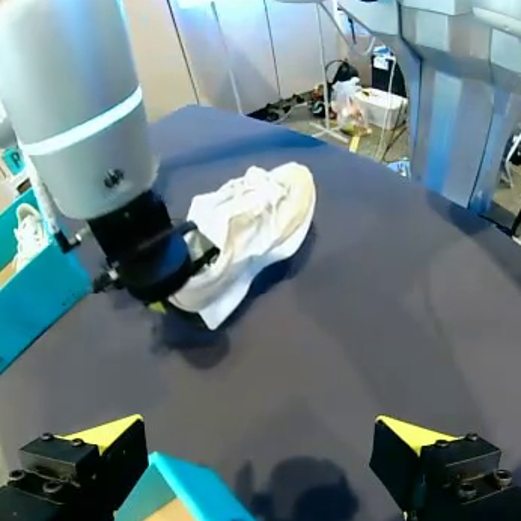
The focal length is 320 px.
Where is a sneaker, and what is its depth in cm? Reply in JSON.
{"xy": [256, 217], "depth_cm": 39.7}
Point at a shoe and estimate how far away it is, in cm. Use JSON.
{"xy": [32, 237], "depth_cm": 55.3}
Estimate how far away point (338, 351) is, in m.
0.42
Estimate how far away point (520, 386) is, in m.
0.33
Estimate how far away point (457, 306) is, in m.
0.42
